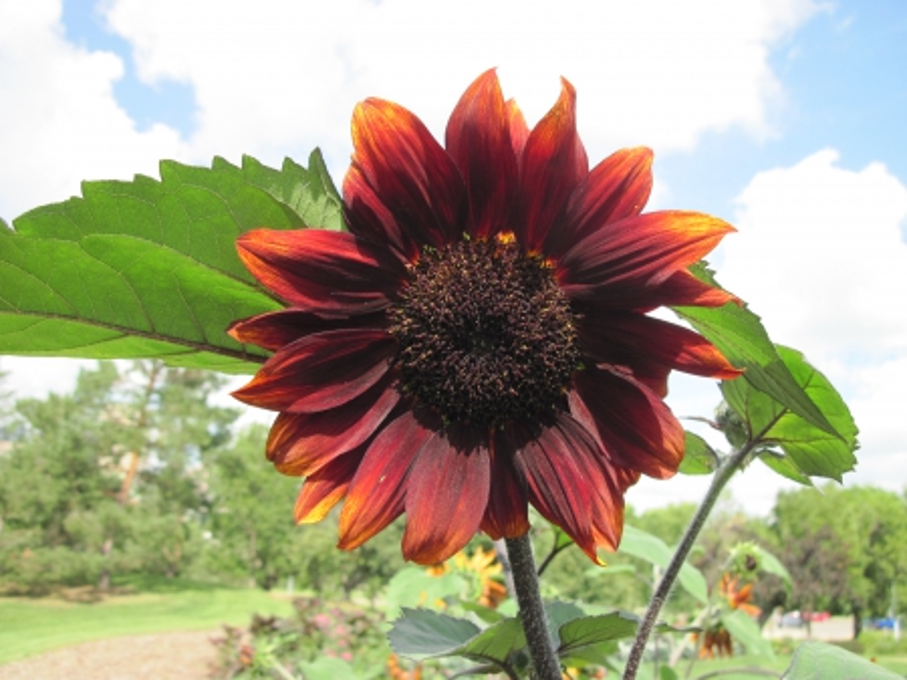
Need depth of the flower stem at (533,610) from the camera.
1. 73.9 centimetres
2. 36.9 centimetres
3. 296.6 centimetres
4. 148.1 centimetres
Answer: 2. 36.9 centimetres
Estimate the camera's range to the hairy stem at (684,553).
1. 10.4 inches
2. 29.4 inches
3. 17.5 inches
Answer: 3. 17.5 inches
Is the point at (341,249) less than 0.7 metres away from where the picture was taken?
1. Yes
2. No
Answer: 1. Yes
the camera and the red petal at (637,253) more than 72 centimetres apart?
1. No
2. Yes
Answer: 1. No
